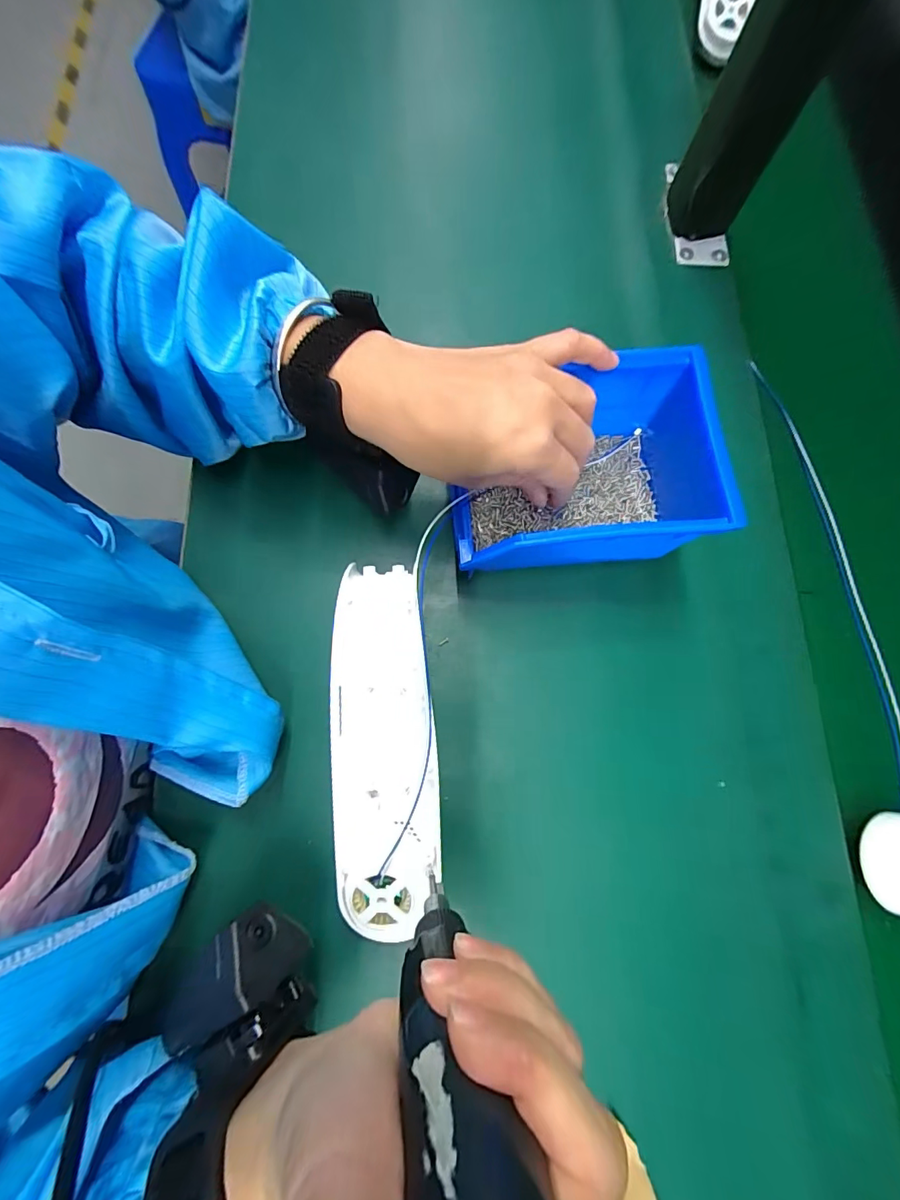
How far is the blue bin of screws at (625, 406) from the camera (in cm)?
26.9
